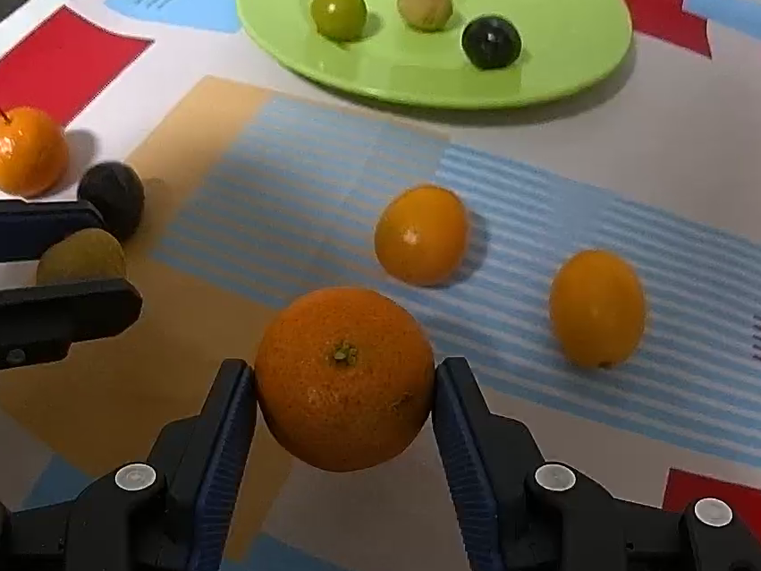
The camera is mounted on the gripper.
So the gripper opens to 1 inch. Is the orange seen at <342, 362> too wide for it?
yes
Does sliding the orange seen at <342, 362> across to the green plate seen at <570, 19> bring it closer to the camera or take it farther from the camera?
farther
Relative to the photo, should the green plate seen at <570, 19> be pushed down or up so it arrives at the orange seen at <342, 362>?
down
Looking at this image, is the green plate seen at <570, 19> placed to the right or the left of the orange seen at <342, 362>?
right
